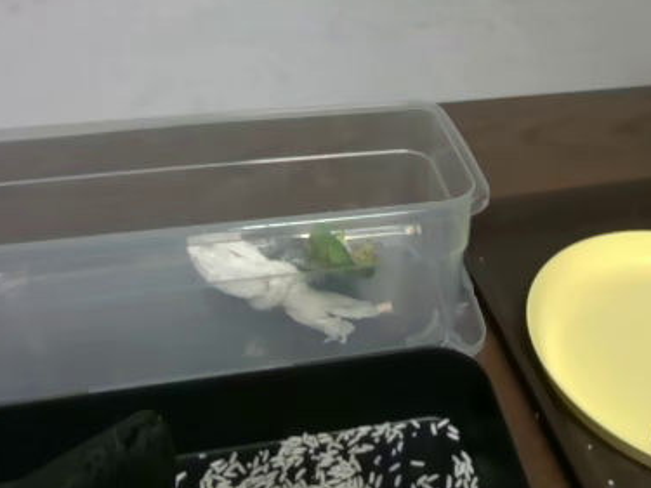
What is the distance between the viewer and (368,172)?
37.7 centimetres

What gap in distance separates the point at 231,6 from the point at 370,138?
26.1 centimetres

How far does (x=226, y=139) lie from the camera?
362 millimetres

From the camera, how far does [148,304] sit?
0.910 feet

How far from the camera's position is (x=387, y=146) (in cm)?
36.6

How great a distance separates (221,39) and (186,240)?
362 mm

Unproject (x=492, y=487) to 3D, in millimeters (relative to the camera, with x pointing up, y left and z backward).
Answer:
(-105, -72, -236)

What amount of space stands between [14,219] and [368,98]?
1.146 feet

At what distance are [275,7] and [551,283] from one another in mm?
375

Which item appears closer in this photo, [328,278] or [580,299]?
[328,278]

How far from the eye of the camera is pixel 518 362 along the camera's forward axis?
0.292 m

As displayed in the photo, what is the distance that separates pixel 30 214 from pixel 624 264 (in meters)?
0.380

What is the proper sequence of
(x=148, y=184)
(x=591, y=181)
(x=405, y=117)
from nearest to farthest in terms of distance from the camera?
(x=405, y=117)
(x=148, y=184)
(x=591, y=181)

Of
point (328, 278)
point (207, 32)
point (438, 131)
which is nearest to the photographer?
point (328, 278)

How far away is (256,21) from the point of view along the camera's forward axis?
1.798 ft

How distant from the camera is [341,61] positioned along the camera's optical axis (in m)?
0.573

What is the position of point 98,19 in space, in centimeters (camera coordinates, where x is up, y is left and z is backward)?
(20.3, 20.2, -54.0)

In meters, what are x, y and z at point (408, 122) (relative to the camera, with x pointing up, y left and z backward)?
(0.077, -0.053, -0.352)

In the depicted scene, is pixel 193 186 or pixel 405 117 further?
pixel 193 186

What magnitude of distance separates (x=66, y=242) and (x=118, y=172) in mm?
127

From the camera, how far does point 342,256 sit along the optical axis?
26.6 centimetres

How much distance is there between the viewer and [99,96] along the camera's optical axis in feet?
1.893

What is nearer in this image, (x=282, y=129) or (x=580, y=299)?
(x=580, y=299)
